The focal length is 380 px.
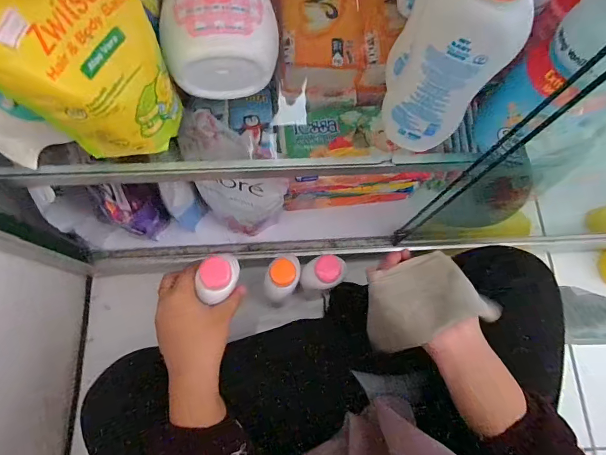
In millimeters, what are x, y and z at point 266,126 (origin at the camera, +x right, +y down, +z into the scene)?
(-45, -125, 466)

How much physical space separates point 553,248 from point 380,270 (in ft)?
1.416

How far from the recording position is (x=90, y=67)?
0.244 meters

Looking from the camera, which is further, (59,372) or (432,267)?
(59,372)

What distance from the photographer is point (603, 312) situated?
51.5 cm

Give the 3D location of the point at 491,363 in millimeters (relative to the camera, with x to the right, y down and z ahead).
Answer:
(184, 133, 369)

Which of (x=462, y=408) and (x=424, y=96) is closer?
(x=424, y=96)

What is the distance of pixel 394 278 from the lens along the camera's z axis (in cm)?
39.9

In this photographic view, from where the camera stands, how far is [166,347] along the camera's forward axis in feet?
1.224

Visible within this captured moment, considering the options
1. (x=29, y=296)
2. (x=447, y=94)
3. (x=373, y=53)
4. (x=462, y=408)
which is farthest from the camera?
(x=29, y=296)

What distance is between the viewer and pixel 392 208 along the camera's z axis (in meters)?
0.565

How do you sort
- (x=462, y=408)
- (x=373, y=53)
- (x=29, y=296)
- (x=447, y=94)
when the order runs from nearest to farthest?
(x=447, y=94)
(x=462, y=408)
(x=373, y=53)
(x=29, y=296)

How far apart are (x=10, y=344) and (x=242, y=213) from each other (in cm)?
31.7

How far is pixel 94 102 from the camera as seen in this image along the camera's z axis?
0.830ft

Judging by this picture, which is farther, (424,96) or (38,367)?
(38,367)

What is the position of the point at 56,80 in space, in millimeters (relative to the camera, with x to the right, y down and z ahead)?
(-149, -89, 228)

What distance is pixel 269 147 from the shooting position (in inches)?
18.42

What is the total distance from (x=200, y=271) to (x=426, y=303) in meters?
0.233

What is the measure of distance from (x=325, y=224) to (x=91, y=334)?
1.321ft

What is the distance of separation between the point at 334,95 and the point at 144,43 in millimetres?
261

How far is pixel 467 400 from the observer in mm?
367

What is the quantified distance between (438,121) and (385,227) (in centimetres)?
28.6

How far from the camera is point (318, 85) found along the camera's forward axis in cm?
46.9
